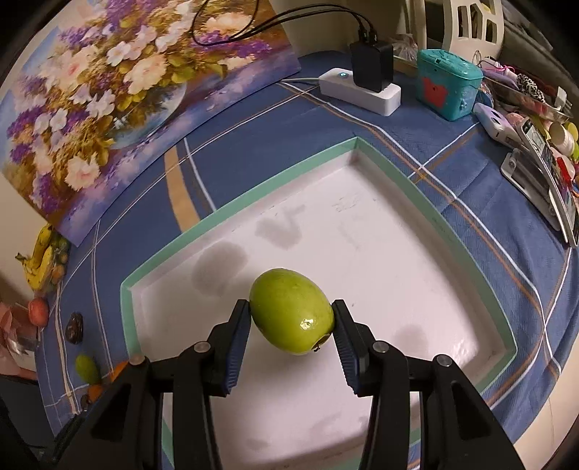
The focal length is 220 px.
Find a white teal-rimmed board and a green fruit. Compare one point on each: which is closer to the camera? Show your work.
White teal-rimmed board: at (342, 219), depth: about 18.1 cm
Green fruit: at (292, 312), depth: about 10.0 cm
Depths: 10.0 < 18.1
Closer: green fruit
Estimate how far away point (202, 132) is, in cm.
29.8
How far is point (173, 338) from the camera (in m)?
0.178
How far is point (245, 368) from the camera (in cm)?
15.3
